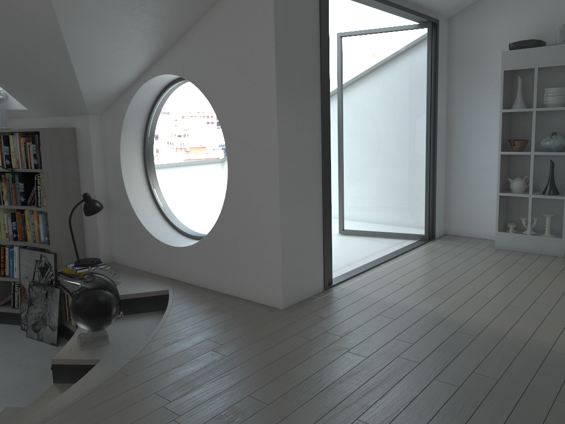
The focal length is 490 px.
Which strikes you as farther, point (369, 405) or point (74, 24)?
point (74, 24)

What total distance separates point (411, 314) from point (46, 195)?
351 centimetres

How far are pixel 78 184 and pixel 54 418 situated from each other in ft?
10.1

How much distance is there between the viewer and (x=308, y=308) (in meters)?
3.55

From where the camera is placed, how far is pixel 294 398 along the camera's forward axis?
237 centimetres

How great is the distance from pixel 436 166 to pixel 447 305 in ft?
7.64

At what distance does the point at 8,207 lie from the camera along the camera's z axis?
500 cm

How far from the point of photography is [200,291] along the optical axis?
3.98 m

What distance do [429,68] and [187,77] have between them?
272 cm

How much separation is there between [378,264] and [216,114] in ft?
6.79

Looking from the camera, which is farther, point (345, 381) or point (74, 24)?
point (74, 24)

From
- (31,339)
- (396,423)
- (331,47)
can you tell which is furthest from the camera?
(331,47)

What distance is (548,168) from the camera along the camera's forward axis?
24133mm

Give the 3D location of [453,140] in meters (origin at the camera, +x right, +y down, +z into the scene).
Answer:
(1.97, -0.65, 5.62)

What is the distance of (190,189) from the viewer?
2277 centimetres

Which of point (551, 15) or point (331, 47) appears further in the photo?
point (331, 47)

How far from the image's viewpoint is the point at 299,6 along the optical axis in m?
3.45

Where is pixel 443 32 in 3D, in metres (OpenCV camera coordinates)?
(1.78, -1.82, 5.39)

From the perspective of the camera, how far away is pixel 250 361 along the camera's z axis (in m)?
2.76

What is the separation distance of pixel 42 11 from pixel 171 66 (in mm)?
1087

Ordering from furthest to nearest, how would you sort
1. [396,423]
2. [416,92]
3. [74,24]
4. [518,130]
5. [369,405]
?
1. [416,92]
2. [518,130]
3. [74,24]
4. [369,405]
5. [396,423]

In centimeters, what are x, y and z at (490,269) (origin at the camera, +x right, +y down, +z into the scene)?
(186, 64, 438)

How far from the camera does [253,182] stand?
356 centimetres
